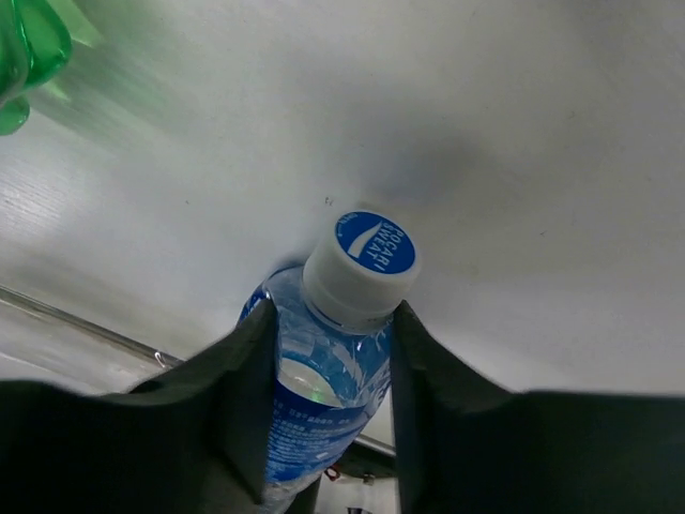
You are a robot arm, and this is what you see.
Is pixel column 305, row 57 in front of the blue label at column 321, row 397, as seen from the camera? Yes
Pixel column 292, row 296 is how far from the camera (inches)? Roughly 5.3 inches
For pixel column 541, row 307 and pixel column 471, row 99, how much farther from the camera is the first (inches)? Roughly 2.3 inches
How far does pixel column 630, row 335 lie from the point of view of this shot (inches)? Roughly 6.3 inches
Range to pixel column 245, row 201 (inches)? Roughly 5.6 inches
